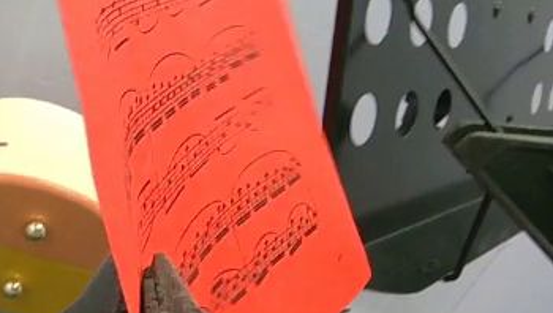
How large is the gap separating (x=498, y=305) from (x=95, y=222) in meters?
0.76

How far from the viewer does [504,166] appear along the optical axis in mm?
293

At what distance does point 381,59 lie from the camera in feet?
1.01

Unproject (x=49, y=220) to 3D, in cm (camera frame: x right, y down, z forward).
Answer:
(-21.1, 5.9, 61.1)

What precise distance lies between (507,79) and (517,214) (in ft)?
0.50

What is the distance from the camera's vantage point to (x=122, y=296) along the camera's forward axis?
10.8 centimetres

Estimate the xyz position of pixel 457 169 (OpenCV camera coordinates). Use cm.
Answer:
(9.6, 0.8, 39.6)

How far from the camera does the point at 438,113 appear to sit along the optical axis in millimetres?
365

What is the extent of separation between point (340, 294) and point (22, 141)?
20.09 inches

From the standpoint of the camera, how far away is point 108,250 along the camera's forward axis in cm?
64.3

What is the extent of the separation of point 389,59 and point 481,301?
963mm

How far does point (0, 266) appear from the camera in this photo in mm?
623

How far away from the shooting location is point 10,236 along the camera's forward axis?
0.61m

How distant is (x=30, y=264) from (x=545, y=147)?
1.614 feet

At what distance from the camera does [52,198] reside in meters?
0.60

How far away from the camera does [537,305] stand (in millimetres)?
1098

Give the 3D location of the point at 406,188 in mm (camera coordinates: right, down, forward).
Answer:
(62, 16, 353)
